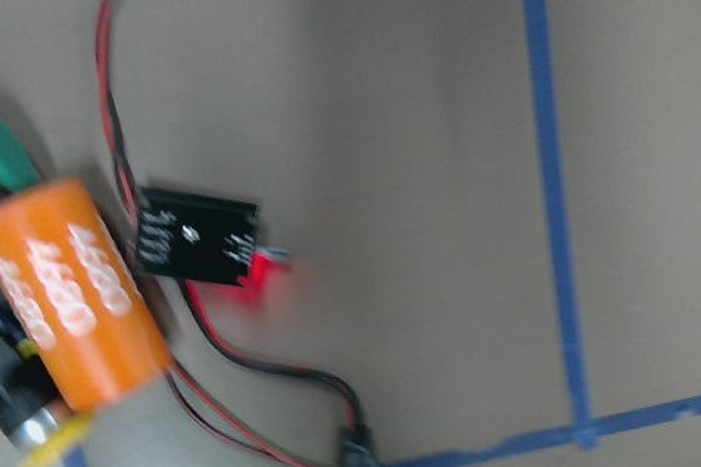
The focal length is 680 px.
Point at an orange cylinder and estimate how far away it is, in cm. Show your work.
Position in the image: (44, 240)
Opposite edges: (21, 195), (124, 393)
Span in pixels = √((124 - 21)² + (393 - 195)²) = 223 px
Actual span ≈ 8.4 cm
Distance from the camera = focal length × actual span / span in pixels = 680 × 8.4 / 223 = 25.6 cm
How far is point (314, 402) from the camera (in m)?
0.317
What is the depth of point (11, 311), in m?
0.286
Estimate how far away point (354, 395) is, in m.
0.317
